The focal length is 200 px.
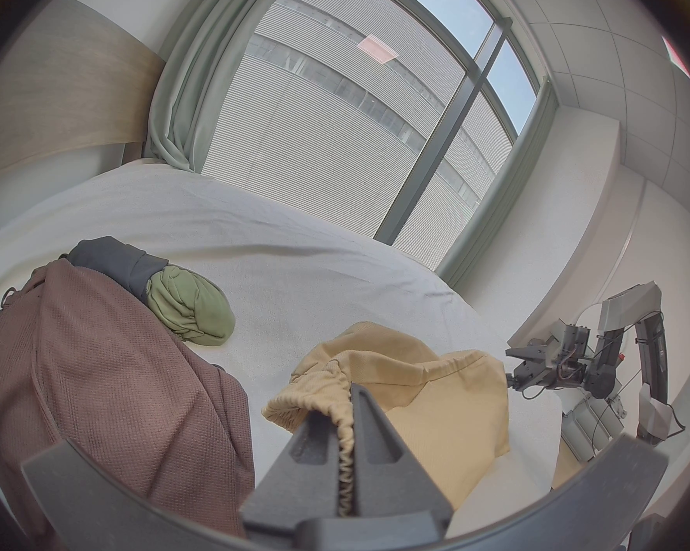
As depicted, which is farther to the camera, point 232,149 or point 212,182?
point 232,149

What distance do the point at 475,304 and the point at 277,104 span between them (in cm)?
228.4

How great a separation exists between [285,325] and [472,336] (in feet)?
2.331

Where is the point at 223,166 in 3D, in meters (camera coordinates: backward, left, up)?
(-0.905, 0.651, 0.595)

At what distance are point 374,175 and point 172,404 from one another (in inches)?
57.48

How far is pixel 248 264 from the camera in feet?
1.297

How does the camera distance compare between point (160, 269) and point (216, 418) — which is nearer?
point (216, 418)

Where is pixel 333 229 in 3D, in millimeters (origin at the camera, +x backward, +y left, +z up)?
(-1058, 59, 243)

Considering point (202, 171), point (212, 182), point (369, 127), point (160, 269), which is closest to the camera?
point (160, 269)

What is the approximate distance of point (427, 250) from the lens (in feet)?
5.680

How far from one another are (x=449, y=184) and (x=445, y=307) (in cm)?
113.6

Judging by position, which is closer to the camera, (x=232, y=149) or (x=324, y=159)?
(x=232, y=149)

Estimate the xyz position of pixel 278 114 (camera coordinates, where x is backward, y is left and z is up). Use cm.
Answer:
(-87.2, 35.0, 86.0)

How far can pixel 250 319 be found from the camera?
28.3cm

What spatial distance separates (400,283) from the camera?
785mm

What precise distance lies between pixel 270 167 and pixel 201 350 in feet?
3.630

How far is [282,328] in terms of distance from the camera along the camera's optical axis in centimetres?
30.0

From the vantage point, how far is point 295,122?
3.053 ft

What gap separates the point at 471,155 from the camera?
4.448 ft

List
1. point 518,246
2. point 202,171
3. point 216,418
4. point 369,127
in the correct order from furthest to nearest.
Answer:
1. point 518,246
2. point 369,127
3. point 202,171
4. point 216,418

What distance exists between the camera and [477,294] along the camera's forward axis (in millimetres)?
1834

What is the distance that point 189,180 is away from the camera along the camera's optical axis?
0.650 m

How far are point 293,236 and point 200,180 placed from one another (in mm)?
539
